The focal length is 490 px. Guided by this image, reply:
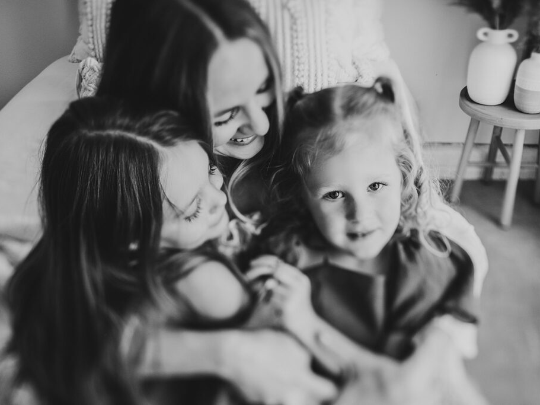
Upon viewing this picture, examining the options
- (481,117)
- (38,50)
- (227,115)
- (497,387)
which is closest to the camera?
(497,387)

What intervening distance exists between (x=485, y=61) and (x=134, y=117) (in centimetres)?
59

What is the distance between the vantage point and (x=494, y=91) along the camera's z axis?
896 millimetres

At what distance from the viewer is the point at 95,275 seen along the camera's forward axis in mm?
644

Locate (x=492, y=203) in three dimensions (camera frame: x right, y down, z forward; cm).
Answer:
(40, 0, 89)

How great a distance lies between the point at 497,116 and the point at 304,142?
40cm

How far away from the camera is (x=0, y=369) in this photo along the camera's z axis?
23.8 inches

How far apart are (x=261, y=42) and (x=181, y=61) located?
0.12 m

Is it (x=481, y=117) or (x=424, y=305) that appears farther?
(x=481, y=117)

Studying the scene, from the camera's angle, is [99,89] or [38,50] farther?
[38,50]

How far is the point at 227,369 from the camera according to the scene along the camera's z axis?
0.58 meters

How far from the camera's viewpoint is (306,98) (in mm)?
755

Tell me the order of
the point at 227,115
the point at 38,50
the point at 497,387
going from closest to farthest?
the point at 497,387, the point at 227,115, the point at 38,50

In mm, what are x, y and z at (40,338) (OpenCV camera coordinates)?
(-285, 169, 608)

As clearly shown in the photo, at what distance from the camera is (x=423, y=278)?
27.3 inches

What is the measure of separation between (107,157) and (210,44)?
0.21m

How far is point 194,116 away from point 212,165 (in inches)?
3.7

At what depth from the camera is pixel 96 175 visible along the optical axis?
0.67 metres

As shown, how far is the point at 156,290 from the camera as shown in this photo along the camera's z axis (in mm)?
638

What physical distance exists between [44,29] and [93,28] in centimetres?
28

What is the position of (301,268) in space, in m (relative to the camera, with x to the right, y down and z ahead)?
(0.04, 0.09, 0.70)

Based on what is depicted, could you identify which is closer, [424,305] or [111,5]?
[424,305]

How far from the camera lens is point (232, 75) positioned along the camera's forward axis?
694 millimetres
